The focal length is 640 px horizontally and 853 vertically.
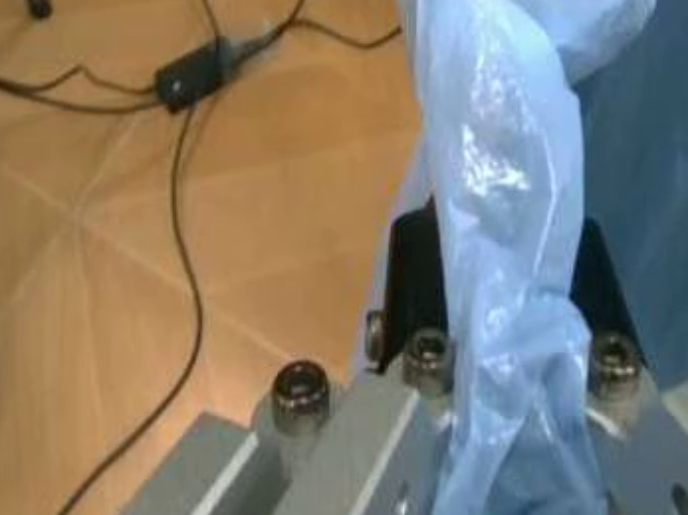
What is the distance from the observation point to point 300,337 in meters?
0.95

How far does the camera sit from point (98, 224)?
966 mm

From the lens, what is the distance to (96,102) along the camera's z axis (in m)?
1.03

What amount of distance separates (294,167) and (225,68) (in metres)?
0.17

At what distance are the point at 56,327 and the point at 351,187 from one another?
441 mm

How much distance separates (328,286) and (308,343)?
7.6 centimetres

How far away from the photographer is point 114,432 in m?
0.87

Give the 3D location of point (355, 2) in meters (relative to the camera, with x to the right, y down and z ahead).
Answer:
(0.026, -0.357, 1.186)

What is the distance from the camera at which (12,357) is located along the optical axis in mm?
888

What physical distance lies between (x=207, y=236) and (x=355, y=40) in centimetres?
39.0

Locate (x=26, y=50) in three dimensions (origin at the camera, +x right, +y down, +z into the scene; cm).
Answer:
(-48.3, -24.2, 104.8)

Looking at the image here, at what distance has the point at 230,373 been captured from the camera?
91.8 cm

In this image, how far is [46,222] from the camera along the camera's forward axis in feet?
3.14

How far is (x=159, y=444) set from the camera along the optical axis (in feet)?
2.86

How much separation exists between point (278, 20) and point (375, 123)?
22.6 cm

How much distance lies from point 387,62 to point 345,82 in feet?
0.29

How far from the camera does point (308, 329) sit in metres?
0.95

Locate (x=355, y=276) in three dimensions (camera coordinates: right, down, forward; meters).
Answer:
(0.023, 0.021, 0.993)
